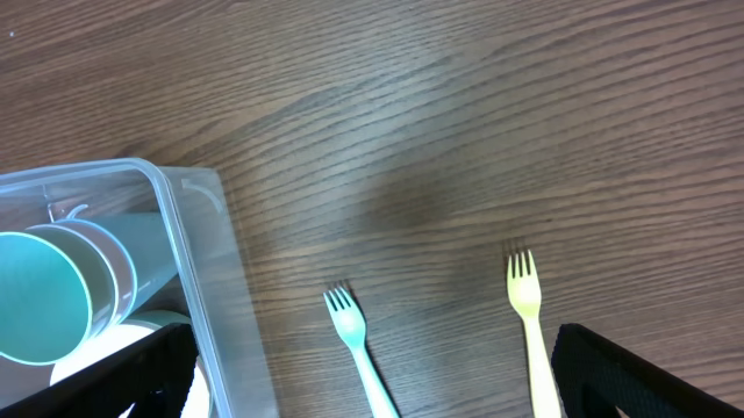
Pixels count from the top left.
Straight-line range from the fingertips to the cup @ 48,308: 9 inches.
